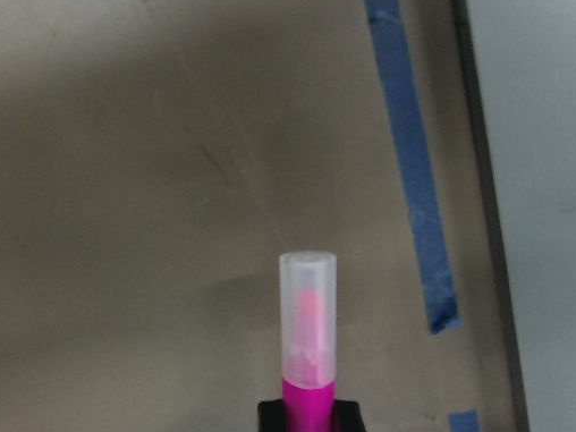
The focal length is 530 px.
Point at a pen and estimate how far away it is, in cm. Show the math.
Pixel: (307, 281)
Endpoints: (282, 383), (333, 383)
Apparent size = 333 - 282 = 51 px
Real size ~ 1.4 cm
Distance = focal length * real size / apparent size = 530 * 1.4 / 51 = 14.5 cm
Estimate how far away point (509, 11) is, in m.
0.149
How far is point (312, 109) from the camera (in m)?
0.161
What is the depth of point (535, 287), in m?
0.165
